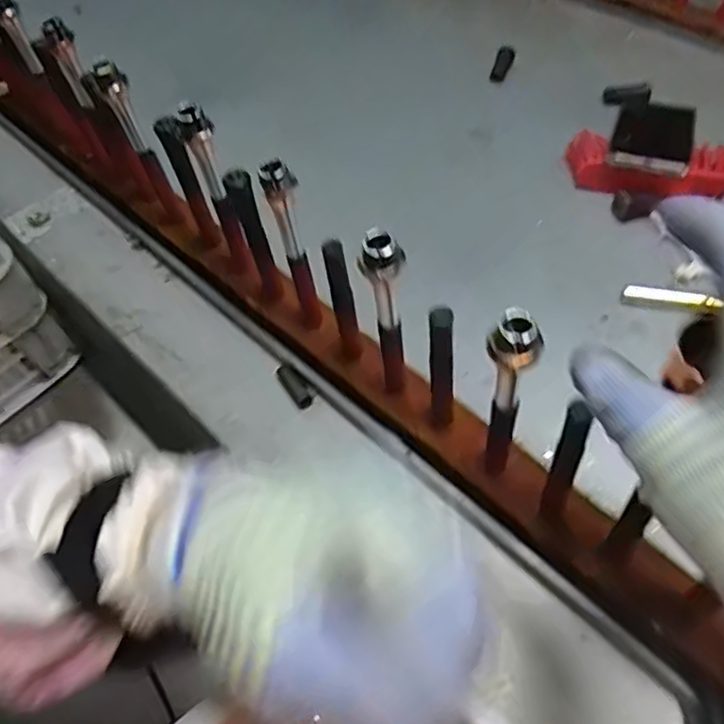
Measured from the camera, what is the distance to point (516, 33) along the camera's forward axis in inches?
33.52

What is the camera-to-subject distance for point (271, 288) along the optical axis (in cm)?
59.7

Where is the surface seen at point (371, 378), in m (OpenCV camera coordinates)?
(0.008, 0.014, 0.540)

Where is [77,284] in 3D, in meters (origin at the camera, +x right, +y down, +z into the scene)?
(-0.290, -0.079, 0.662)

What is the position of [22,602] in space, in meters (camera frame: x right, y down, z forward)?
(-0.130, 0.092, 0.247)

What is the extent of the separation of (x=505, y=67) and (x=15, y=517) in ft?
2.49

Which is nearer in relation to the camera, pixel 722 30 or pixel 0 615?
pixel 0 615

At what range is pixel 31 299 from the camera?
74.9cm

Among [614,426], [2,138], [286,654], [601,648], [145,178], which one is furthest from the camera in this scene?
[2,138]

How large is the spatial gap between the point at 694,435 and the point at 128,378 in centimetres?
80.4

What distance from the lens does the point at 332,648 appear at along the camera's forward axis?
19.7 cm

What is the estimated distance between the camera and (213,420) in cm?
54.9

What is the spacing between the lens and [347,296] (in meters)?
0.49

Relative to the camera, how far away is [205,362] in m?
0.60

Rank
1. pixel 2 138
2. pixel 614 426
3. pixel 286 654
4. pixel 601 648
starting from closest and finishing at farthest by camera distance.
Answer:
pixel 286 654 < pixel 614 426 < pixel 601 648 < pixel 2 138

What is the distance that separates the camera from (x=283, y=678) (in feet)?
0.63

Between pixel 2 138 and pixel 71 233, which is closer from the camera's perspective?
pixel 71 233

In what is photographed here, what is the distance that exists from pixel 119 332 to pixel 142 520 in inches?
16.66

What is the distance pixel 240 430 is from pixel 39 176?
0.48m

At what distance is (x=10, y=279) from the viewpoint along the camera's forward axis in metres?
0.72

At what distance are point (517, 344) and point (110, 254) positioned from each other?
1.678 ft

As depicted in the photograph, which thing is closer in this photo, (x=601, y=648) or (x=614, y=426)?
(x=614, y=426)
